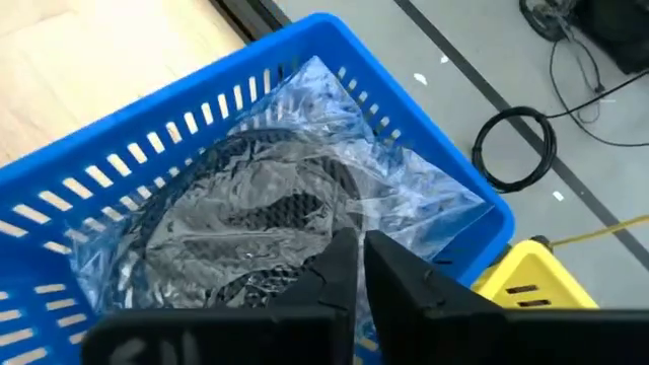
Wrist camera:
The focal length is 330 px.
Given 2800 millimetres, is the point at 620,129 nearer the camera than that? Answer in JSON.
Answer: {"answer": true}
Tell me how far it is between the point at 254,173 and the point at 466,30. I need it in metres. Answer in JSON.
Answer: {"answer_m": 1.639}
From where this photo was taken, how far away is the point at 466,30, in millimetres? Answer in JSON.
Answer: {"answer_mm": 1463}
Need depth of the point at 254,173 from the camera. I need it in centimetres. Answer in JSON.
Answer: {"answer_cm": 12.6}
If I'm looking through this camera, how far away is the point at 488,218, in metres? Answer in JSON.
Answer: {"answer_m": 0.126}
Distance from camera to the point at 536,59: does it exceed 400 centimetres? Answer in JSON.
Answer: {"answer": false}
